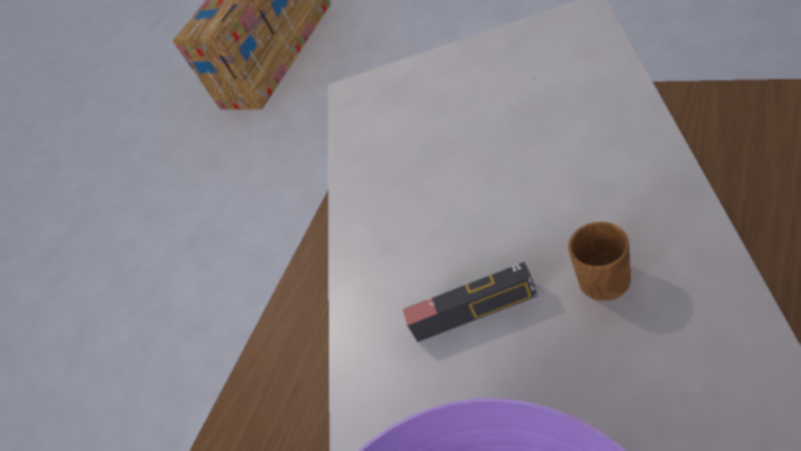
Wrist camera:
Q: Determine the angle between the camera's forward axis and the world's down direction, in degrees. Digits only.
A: 44
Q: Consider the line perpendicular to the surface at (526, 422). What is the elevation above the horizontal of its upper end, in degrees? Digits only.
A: 9
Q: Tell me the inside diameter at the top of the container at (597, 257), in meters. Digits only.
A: 0.034
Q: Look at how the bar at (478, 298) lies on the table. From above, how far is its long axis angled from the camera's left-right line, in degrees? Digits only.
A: 13
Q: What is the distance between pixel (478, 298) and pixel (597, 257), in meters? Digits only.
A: 0.089
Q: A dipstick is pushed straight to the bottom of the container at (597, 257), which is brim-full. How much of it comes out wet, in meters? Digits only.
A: 0.034
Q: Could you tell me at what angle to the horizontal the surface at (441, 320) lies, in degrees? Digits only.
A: 89
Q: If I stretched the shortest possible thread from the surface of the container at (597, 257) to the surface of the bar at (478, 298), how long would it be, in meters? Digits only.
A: 0.028
